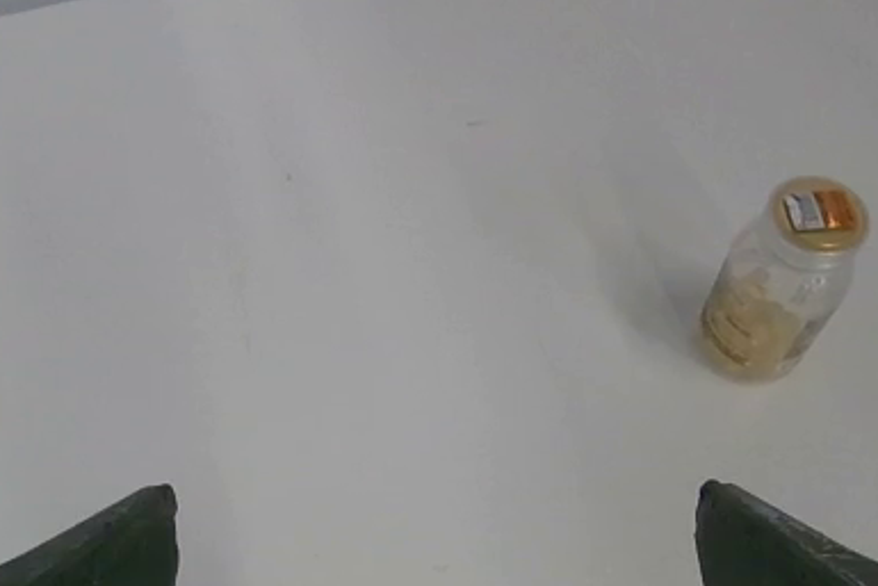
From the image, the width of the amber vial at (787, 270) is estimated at 4.8 cm.
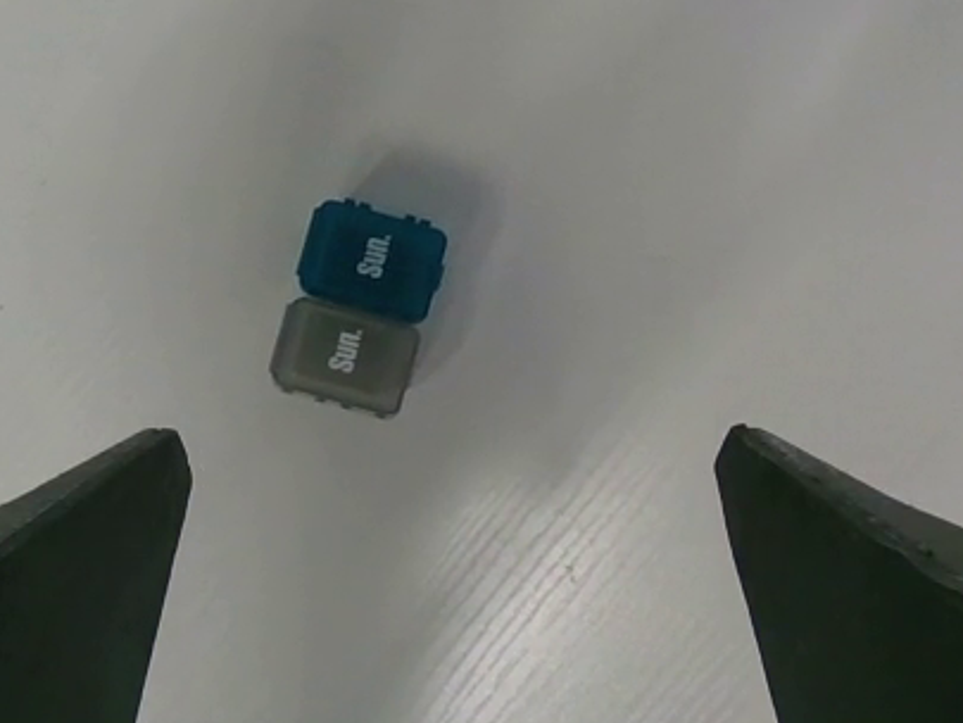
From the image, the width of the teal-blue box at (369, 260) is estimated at 2.7 cm.
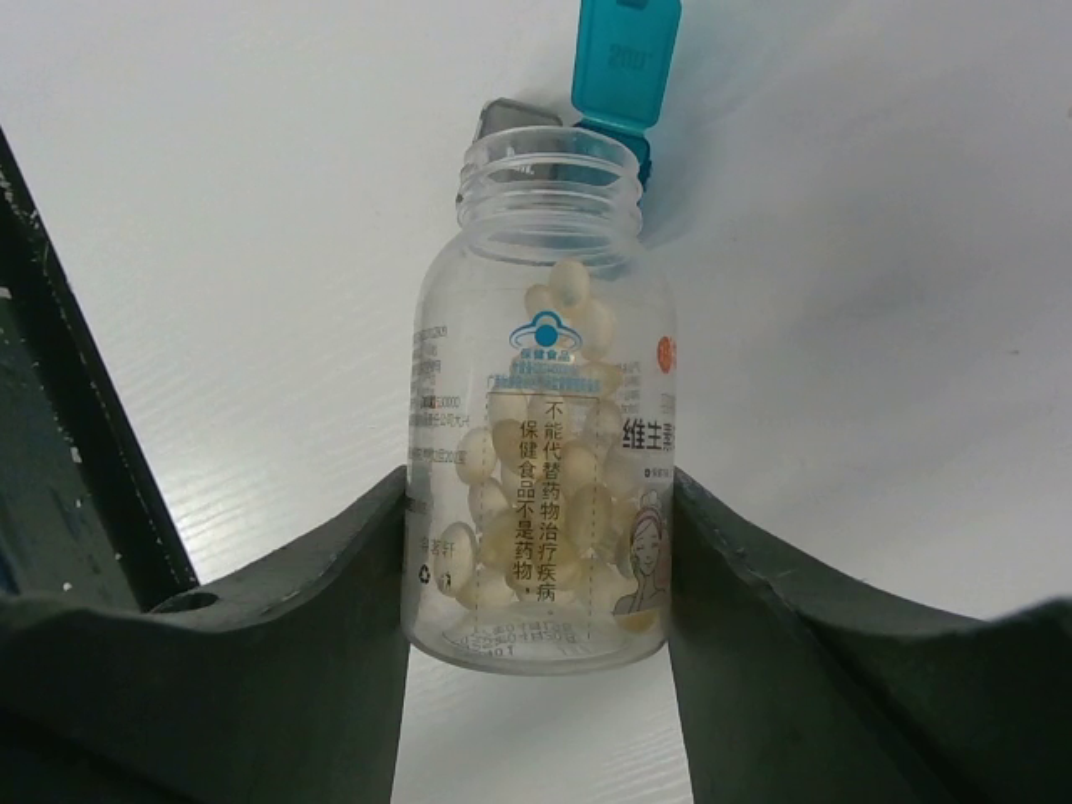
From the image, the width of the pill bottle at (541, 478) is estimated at 4.8 cm.
